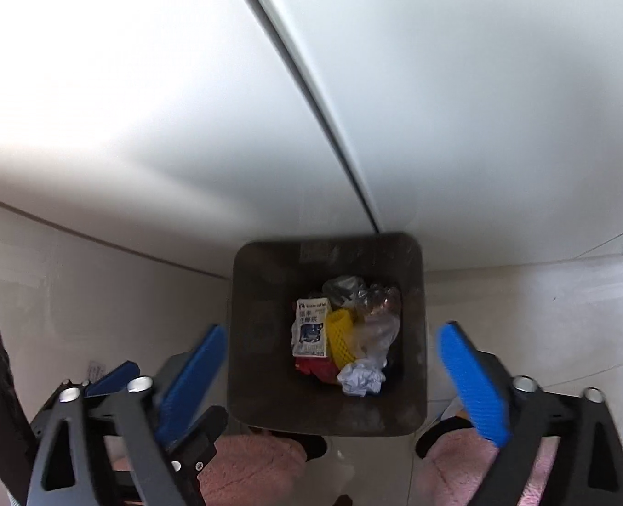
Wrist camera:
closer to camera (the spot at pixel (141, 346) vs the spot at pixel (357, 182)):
spot at pixel (357, 182)
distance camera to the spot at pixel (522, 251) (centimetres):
34.6
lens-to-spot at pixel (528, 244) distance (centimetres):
30.7
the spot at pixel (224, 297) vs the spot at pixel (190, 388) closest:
spot at pixel (190, 388)
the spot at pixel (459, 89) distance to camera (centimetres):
9.0
